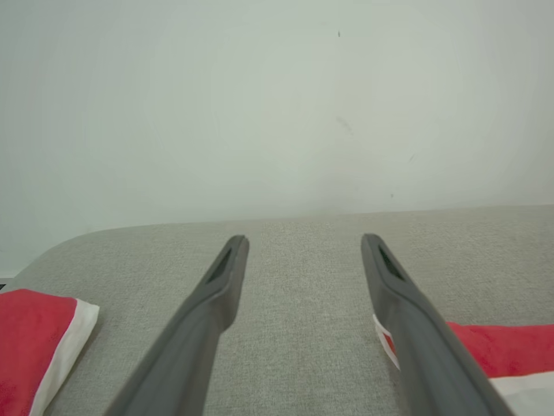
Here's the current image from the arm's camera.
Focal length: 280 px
**Okay, the spot at pixel (341, 205) versus the spot at pixel (287, 227): which one's closer to the camera?**
The spot at pixel (287, 227)

**How big is the depth gap between the spot at pixel (243, 159) and the spot at pixel (204, 364) (millimeters)?**
Around 572 mm

**i need the depth for the spot at pixel (184, 205)
(in millimeters)**
Around 696 mm

**From where the camera stands, is the spot at pixel (3, 260) or the spot at pixel (306, 127) closer?**
The spot at pixel (306, 127)

